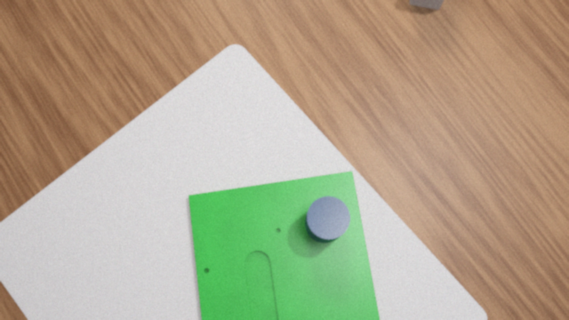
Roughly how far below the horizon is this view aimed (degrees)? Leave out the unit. 76
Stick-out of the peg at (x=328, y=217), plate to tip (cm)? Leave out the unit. 4.3
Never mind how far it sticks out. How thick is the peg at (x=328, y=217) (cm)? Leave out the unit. 3.5
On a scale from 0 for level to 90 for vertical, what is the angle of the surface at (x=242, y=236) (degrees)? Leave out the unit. 0
